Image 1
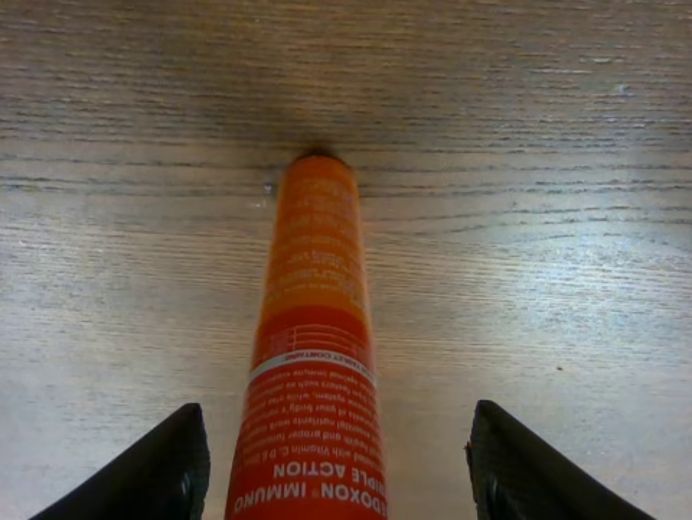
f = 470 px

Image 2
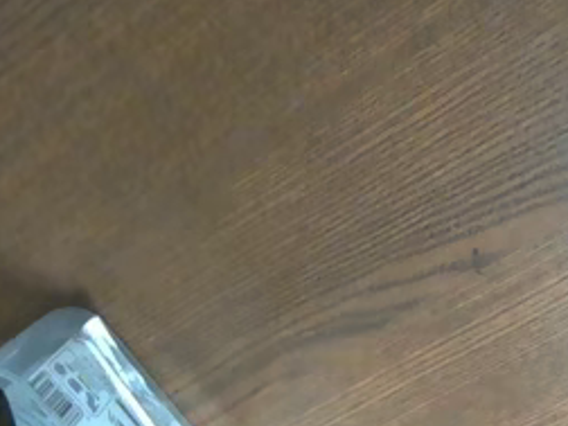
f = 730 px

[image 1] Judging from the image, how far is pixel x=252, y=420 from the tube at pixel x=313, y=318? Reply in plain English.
I get 2.3 cm.
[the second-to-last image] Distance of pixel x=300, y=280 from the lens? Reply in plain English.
The camera is 10.5 cm from pixel x=300, y=280.
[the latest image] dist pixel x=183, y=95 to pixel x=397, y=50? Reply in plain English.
8.7 cm
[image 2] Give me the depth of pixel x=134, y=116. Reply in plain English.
I'd say 30.2 cm.
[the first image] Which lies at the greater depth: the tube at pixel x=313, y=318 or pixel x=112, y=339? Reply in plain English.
The farther one is pixel x=112, y=339.
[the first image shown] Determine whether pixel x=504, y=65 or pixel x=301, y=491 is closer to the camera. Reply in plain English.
Looks like pixel x=301, y=491.
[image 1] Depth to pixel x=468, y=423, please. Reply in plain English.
25.4 cm from the camera.
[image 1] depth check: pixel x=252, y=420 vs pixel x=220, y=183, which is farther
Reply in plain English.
Pixel x=220, y=183, I'd say.
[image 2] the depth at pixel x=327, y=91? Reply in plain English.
Approximately 28.3 cm.
